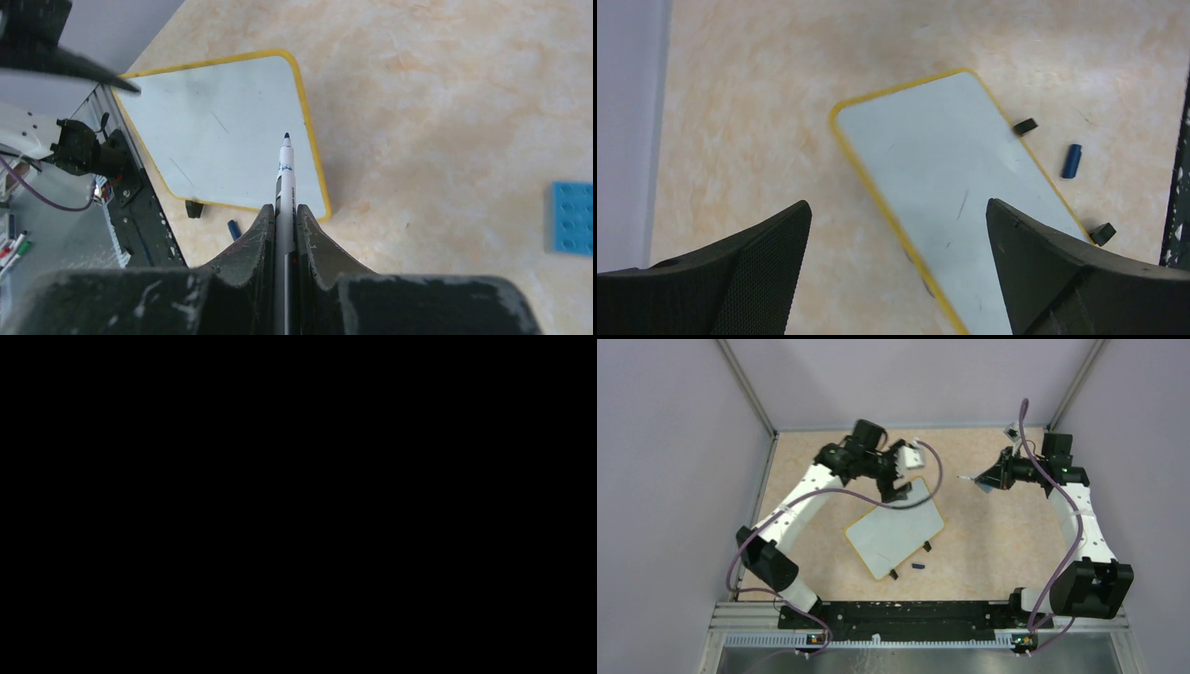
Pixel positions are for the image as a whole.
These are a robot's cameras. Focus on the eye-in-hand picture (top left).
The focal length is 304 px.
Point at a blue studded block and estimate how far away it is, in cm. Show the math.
Location: (570, 217)
Edge pixels: (571, 182), (571, 253)
Size in the image = 253 - 182 = 71 px
Physical size: about 6.1 cm
Depth = focal length * physical size / size in the image = 304 * 6.1 / 71 = 26.1 cm
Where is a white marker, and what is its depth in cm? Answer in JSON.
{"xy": [286, 167], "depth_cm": 16.1}
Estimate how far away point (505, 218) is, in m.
0.314
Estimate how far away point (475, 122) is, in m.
0.353
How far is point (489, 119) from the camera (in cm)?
34.7
